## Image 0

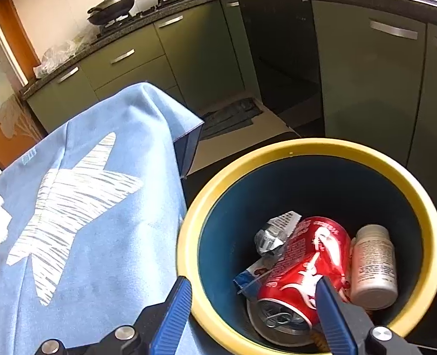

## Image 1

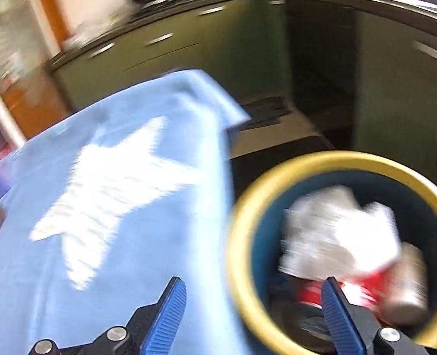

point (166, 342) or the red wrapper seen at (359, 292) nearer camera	Point (166, 342).
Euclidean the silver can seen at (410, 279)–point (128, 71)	1.620 m.
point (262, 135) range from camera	1.479 m.
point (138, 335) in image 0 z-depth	0.071 m.
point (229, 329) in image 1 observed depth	0.149 m.
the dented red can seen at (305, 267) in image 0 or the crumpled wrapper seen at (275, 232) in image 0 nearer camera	The dented red can.
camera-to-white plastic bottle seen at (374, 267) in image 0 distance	0.201 m.
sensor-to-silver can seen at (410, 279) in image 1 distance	0.195 m.
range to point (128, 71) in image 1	1.432 m.
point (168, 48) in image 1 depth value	1.405 m.
